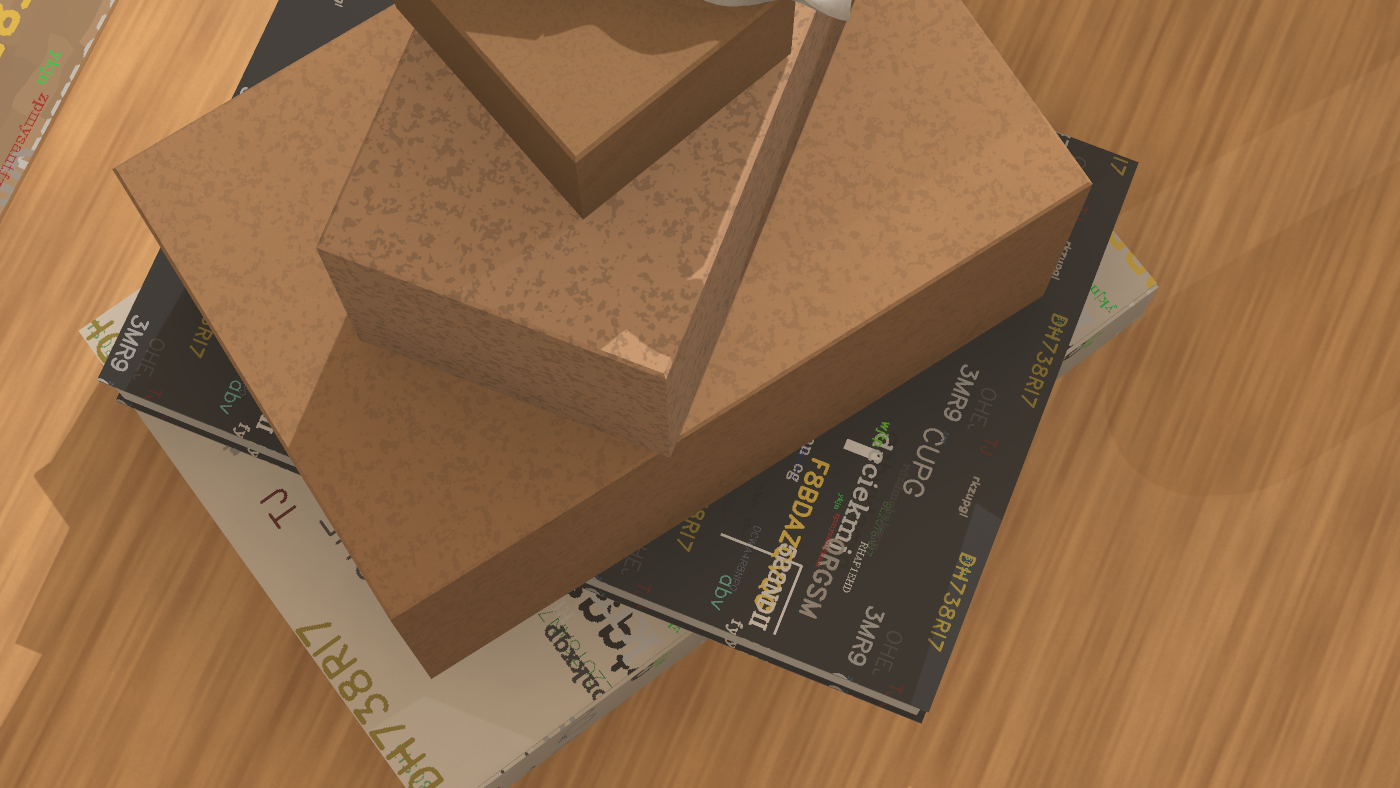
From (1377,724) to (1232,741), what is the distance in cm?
4.0

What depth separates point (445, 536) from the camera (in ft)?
1.89

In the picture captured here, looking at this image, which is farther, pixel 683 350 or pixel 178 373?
pixel 178 373

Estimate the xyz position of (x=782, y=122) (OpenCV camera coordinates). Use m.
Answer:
(0.018, -0.058, 0.550)

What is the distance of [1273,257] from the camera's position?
745 mm

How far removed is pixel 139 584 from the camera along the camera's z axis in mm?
721

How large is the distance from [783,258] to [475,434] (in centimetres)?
8.1

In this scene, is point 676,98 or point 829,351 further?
point 829,351

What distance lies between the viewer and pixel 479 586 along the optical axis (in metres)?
0.59

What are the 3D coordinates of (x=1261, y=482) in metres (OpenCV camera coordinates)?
(0.158, 0.025, 0.728)

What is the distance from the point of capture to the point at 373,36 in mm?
607

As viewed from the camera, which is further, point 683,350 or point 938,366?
point 938,366

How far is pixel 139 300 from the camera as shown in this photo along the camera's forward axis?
2.249ft

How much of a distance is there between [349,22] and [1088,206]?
20.7cm

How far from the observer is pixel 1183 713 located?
2.335ft

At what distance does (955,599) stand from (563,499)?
133 millimetres

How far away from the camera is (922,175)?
598mm

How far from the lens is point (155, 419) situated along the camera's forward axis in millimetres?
701

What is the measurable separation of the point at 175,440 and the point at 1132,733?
0.898 feet

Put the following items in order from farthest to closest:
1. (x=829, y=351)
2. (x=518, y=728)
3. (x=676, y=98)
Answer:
(x=518, y=728)
(x=829, y=351)
(x=676, y=98)

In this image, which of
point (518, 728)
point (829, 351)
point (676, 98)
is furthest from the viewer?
point (518, 728)

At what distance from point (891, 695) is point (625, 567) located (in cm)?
7.6

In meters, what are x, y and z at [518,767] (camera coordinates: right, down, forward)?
(-0.048, 0.099, 0.687)
